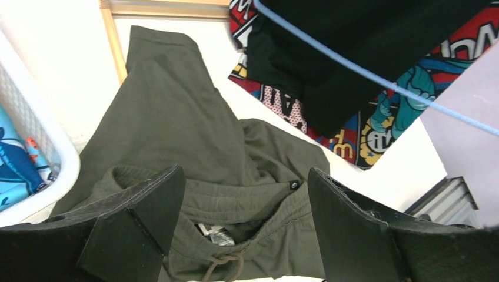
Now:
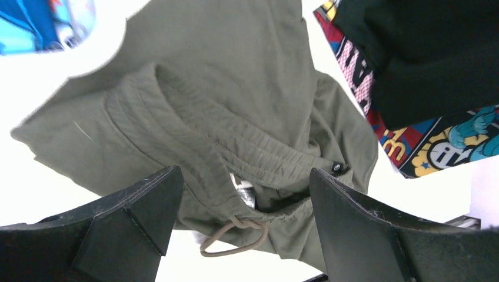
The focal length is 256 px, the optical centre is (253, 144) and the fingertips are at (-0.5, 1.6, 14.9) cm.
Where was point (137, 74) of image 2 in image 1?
[102, 181]
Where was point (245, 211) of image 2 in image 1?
[216, 249]
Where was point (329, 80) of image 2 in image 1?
[257, 122]
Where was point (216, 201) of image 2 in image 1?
[193, 249]
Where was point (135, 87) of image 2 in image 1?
[102, 191]
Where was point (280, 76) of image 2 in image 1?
[213, 137]
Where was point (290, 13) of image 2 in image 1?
[204, 89]
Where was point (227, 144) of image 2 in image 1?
[188, 203]
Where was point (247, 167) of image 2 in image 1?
[210, 214]
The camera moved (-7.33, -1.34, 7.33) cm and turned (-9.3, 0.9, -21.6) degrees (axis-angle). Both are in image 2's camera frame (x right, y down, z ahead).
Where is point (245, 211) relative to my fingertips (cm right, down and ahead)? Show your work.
Same point in image 1: (216, 249)
Lens distortion: small
With the camera's turn undone = (216, 249) rotated by (9.3, -0.9, 21.6) degrees = (187, 184)
Shift in x = 187 − 245 = -58 px
Pixels from centre = 187 − 253 = -66 px
Depth = (focal length × move right − pixels from centre × move ahead) ÷ shift = (256 × (-7.33) − (-66) × 7.33) ÷ (-58) = (-1876.48 − (-483.78)) ÷ (-58) = -1392.7 ÷ (-58) = 24.0 cm
Right of the camera = (x − centre x) × depth ÷ focal length = (245 − 253) × 24.0 ÷ 256 = -0.8 cm
Down from the camera = (y − centre y) × depth ÷ focal length = (211 − 144) × 24.0 ÷ 256 = 6.3 cm
Offset = (right, down, depth) − fingertips = (-0.8, 6.3, 24.0) − (-0.5, 1.6, 14.9) = (-0.3, 4.7, 9.1) cm
If I closed now, would that point be between the fingertips? no
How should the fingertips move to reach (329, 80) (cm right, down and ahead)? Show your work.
Same point in image 1: (257, 122)
Lens distortion: small
With the camera's turn undone = (257, 122) rotated by (9.3, -0.9, 21.6) degrees = (269, 83)
Shift in x = 269 − 329 = -60 px
Pixels from centre = 269 − 253 = 16 px
Depth = (focal length × move right − pixels from centre × move ahead) ÷ shift = (256 × (-7.33) − 16 × 7.33) ÷ (-60) = (-1876.48 − 117.28) ÷ (-60) = -1993.76 ÷ (-60) = 33.2 cm
Right of the camera = (x − centre x) × depth ÷ focal length = (329 − 253) × 33.2 ÷ 256 = 9.9 cm
Down from the camera = (y − centre y) × depth ÷ focal length = (80 − 144) × 33.2 ÷ 256 = -8.3 cm
Offset = (right, down, depth) − fingertips = (9.9, -8.3, 33.2) − (-0.5, 1.6, 14.9) = (10.4, -9.9, 18.3) cm
If I closed now, would that point be between the fingertips? no
